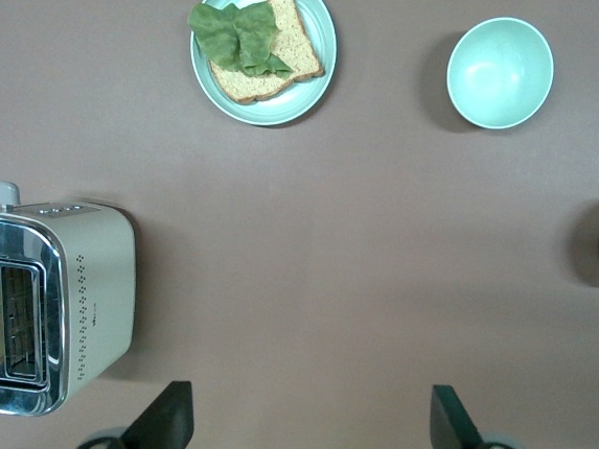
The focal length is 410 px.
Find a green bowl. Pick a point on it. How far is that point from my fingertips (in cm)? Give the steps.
Where the fingertips would meet: pixel (312, 407), depth ~ 16.4 cm
Green bowl: pixel (500, 64), depth ~ 55.2 cm
Forward = object depth - fingertip depth = 55.2 - 16.4 = 38.8 cm
Right of the fingertips ~ 23.3 cm
Down from the fingertips ~ -32.3 cm
Total distance = sqrt(forward**2 + right**2 + down**2) = sqrt(38.8**2 + 23.3**2 + (-32.3)**2) = 55.6 cm
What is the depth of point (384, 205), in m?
0.61
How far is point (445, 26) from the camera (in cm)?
55.8
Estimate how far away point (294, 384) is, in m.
0.67
